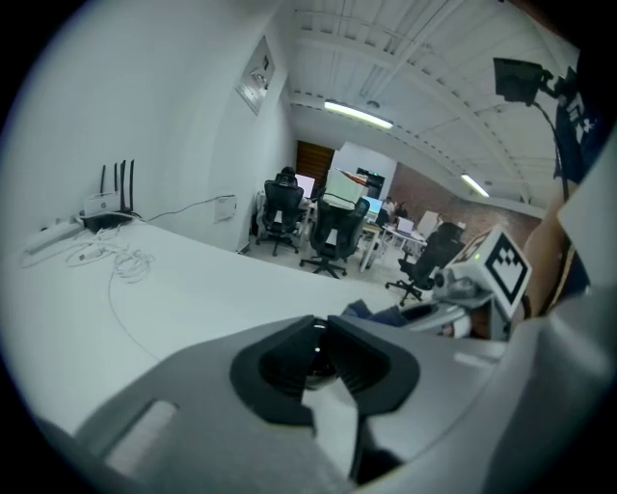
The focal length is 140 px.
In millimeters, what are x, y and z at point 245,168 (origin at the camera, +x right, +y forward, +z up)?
(-690, 1274, 774)

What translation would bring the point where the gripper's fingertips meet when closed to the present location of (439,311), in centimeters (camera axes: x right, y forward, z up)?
(12.8, 1.2, -1.8)

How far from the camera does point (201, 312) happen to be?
19.5cm

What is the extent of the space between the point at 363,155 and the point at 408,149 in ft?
3.89

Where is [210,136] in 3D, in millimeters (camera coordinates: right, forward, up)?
(-656, 674, 691)

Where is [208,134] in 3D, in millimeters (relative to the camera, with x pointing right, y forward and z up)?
(-660, 657, 696)

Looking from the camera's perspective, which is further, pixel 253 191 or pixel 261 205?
pixel 261 205

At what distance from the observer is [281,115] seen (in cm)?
206.2

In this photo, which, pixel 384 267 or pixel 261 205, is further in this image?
pixel 384 267

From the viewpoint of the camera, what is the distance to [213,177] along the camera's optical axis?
0.85 metres

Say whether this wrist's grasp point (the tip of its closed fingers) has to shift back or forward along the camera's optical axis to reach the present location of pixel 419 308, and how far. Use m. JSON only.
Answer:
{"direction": "forward", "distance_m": 0.047}

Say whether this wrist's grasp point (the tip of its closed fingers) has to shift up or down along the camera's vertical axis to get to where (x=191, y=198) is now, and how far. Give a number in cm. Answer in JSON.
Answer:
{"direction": "up", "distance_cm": 34.7}

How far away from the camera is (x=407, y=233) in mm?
2311

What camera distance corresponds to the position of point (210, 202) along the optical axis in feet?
2.97

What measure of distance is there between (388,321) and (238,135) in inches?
57.04

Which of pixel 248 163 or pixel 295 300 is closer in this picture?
pixel 295 300

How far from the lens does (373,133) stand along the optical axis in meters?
2.77

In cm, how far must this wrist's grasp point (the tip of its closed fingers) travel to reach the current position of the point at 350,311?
6.7

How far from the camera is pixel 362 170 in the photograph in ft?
12.14

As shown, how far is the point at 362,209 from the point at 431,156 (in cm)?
346.7

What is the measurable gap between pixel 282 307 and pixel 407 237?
98.84 inches

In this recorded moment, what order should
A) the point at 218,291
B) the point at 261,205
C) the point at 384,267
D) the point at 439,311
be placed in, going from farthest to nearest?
the point at 384,267 > the point at 261,205 > the point at 218,291 > the point at 439,311

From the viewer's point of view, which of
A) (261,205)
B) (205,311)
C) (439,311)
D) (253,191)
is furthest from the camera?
(261,205)

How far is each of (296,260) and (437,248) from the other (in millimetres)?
1745

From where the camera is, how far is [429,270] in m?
1.35

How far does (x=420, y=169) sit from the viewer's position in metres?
3.07

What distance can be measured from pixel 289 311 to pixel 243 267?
0.552 ft
